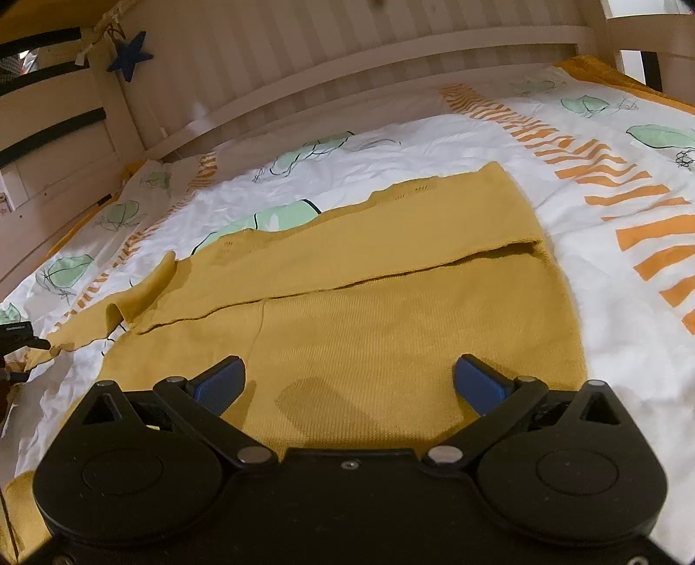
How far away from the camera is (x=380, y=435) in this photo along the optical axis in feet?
0.391

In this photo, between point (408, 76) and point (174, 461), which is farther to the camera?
point (408, 76)

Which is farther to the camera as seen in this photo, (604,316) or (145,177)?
(145,177)

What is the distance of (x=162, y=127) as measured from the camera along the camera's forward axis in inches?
42.90

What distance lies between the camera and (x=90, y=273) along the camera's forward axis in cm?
59.1

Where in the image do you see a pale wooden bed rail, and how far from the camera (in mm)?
(326, 78), 903 mm

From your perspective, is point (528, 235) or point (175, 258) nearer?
point (528, 235)

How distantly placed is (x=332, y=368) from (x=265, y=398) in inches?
1.55

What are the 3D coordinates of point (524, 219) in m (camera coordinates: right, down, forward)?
(0.121, -0.047, 0.202)

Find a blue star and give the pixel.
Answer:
(130, 57)

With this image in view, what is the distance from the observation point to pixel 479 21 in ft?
2.368

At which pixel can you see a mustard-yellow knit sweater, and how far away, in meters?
[369, 304], 0.193 meters

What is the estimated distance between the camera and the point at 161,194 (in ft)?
2.876

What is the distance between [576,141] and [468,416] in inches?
15.52

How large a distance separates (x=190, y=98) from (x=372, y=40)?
0.737 metres

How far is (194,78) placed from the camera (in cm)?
96.4

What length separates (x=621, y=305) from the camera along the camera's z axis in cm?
12.6

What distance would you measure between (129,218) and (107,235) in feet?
0.286

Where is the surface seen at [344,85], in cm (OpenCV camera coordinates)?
(-2.3, -67.3, 94.1)

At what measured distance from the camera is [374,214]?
0.972ft
